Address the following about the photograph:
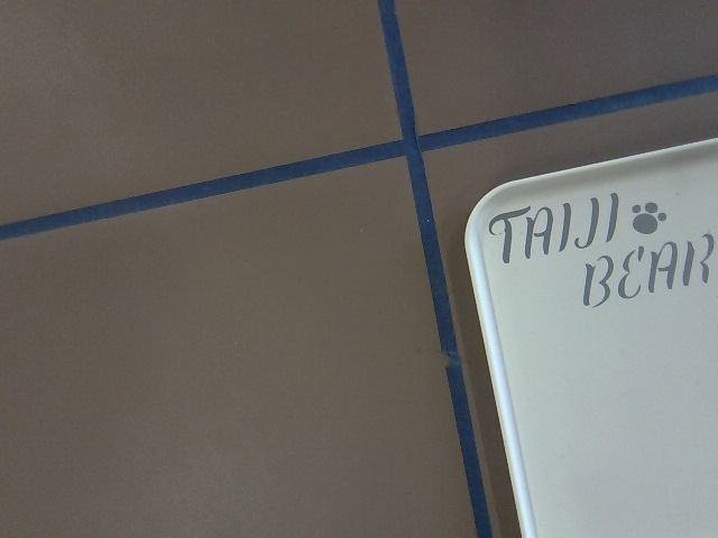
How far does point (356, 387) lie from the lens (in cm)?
33.9

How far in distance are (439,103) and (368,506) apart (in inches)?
10.35

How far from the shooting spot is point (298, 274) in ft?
1.098

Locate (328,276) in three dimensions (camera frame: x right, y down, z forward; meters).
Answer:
(-0.020, 0.003, 0.333)

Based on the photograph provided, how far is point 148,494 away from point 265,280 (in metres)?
0.170

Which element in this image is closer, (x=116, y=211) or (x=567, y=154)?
(x=567, y=154)

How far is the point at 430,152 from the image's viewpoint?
12.64 inches

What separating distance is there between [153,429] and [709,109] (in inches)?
15.89

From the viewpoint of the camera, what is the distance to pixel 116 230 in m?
0.340

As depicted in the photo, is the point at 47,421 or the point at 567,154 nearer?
the point at 567,154

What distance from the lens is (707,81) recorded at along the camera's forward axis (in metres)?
0.305

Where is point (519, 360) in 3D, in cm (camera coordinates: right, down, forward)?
(10.0, 5.5, 32.6)

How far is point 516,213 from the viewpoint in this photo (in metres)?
0.318

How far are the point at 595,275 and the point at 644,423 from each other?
98 mm

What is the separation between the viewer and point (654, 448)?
32.4cm

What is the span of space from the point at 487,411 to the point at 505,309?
6.7cm

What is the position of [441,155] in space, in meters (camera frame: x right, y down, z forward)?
(0.050, -0.072, 0.321)

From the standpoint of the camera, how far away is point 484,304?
12.54 inches

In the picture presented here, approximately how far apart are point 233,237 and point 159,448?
15.3cm

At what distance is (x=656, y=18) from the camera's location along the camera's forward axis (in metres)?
0.304

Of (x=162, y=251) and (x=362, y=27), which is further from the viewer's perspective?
(x=162, y=251)
